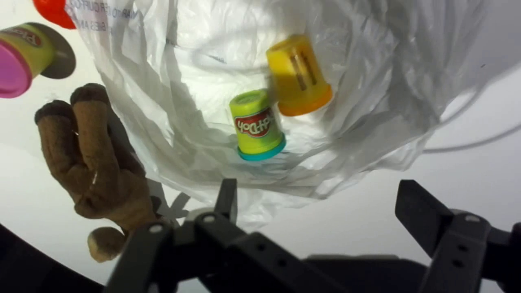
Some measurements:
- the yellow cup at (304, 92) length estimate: 6 centimetres
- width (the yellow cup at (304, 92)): 4 centimetres
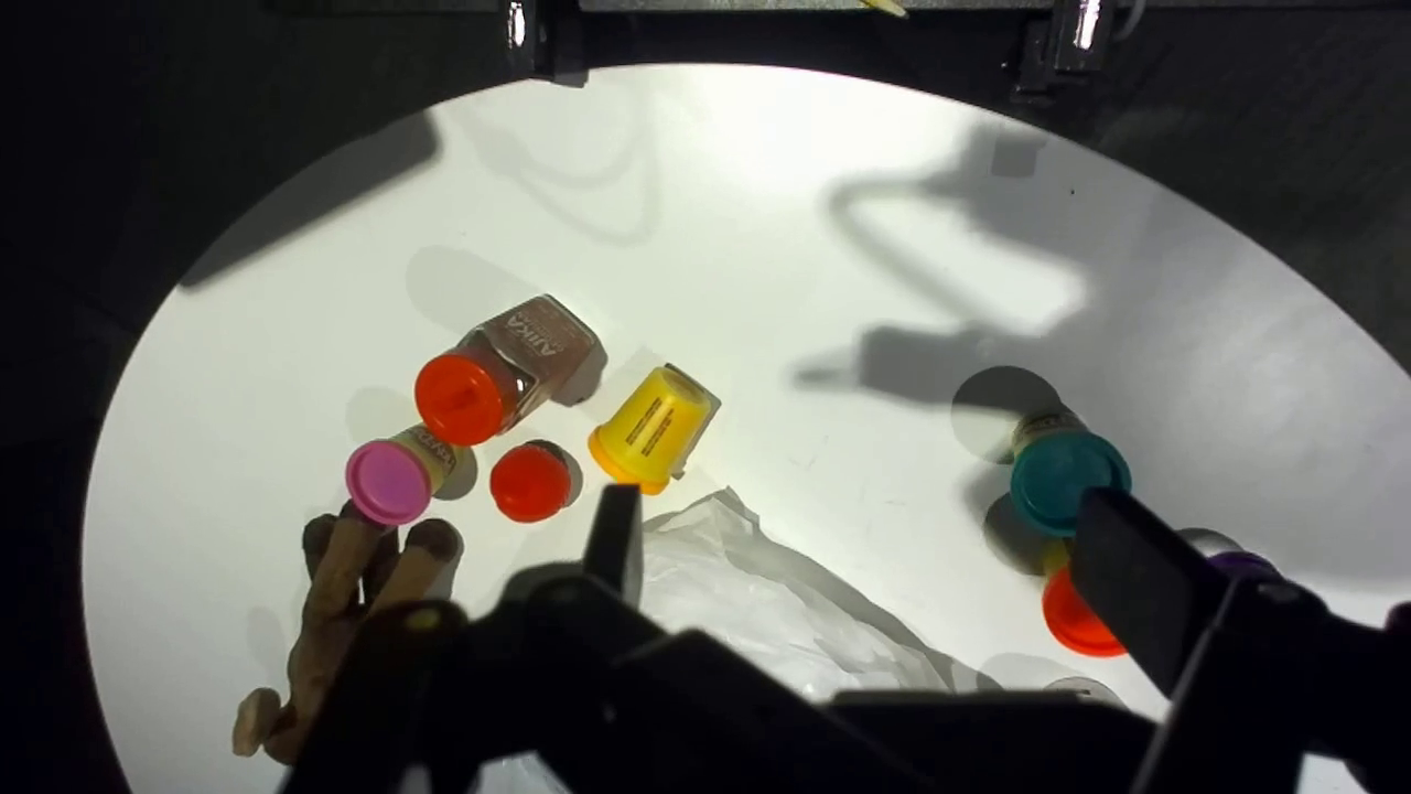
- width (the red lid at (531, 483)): 4 centimetres
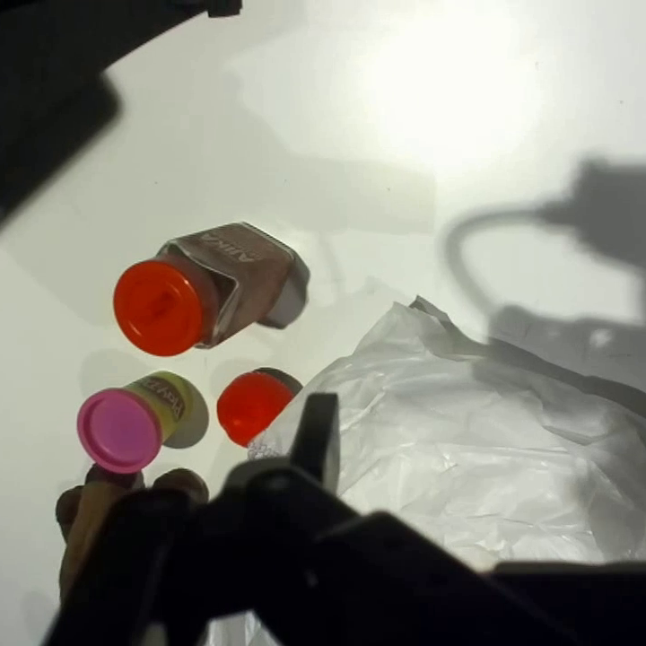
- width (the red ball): 4 centimetres
